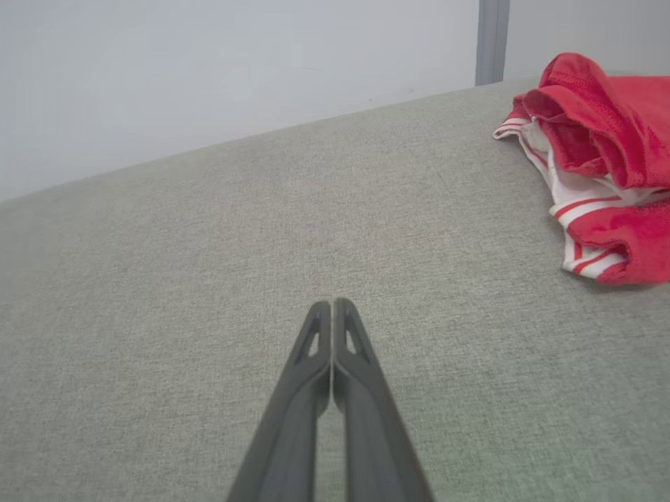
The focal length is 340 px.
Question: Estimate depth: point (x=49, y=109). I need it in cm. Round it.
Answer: About 50 cm

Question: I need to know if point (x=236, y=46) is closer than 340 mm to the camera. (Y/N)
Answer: N

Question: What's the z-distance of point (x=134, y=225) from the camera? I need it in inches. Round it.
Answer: About 11 in

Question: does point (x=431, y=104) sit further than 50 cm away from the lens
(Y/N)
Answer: N

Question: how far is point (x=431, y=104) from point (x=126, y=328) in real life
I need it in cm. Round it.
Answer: About 33 cm

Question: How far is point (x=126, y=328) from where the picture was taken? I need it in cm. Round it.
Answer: About 20 cm

